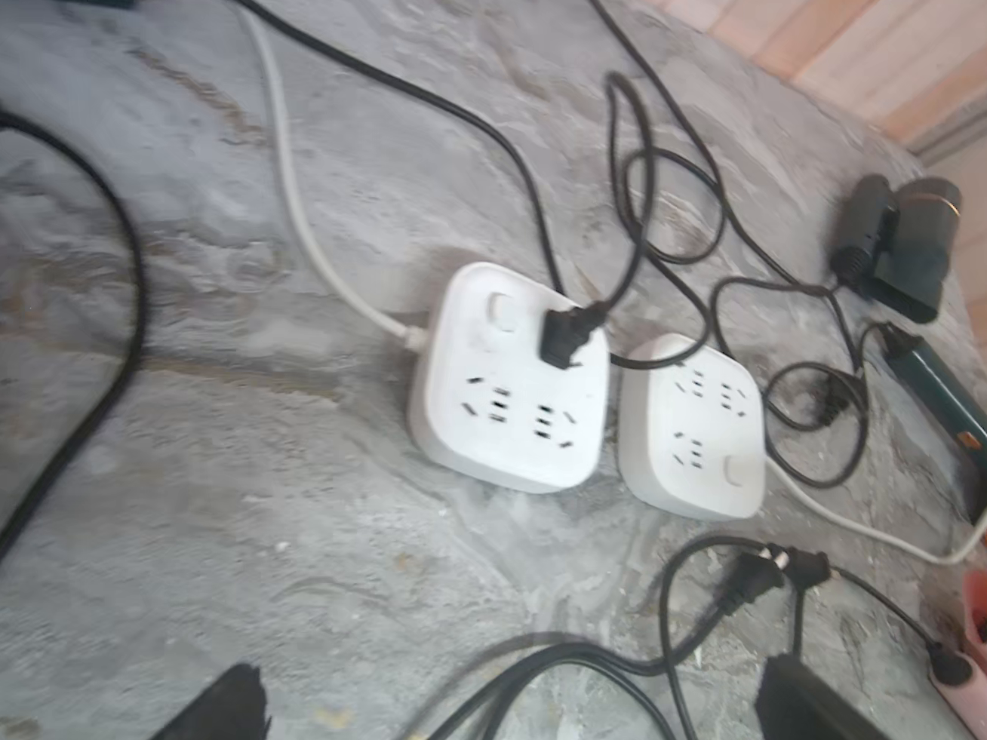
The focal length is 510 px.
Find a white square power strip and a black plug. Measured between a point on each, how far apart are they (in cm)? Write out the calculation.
White square power strip: pixel (508, 419), depth: about 23.5 cm
Black plug: pixel (568, 325), depth: about 24.1 cm
Difference across the image: about 5.0 cm
Depth difference = 24.1 - 23.5 = 0.6 cm
Straight-line distance = sqrt(difference across the image^2 + depth difference^2) = sqrt(5.0^2 + 0.6^2) = 5.0 cm
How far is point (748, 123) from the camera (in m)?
0.47
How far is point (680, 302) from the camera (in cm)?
36.1
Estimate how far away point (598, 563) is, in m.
0.28
